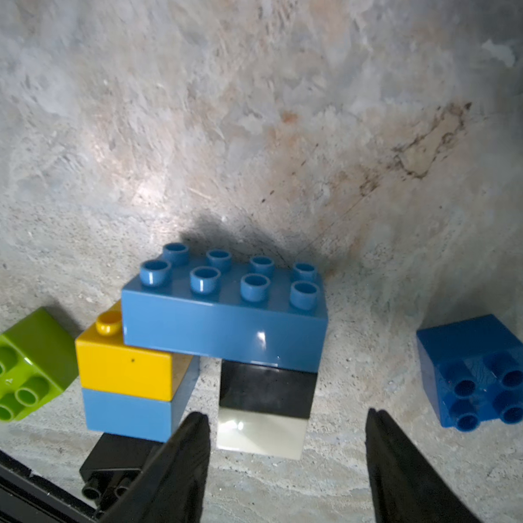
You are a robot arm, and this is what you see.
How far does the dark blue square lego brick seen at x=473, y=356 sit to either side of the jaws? Right: 69 millimetres.
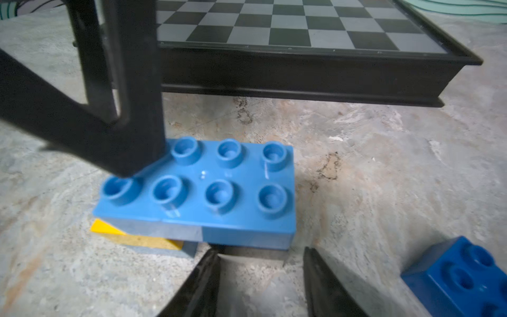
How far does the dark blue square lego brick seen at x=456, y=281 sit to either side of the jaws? Right: 83 millimetres.
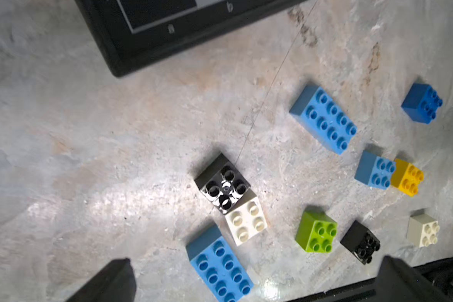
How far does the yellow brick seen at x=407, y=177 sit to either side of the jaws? Right: 177 millimetres.
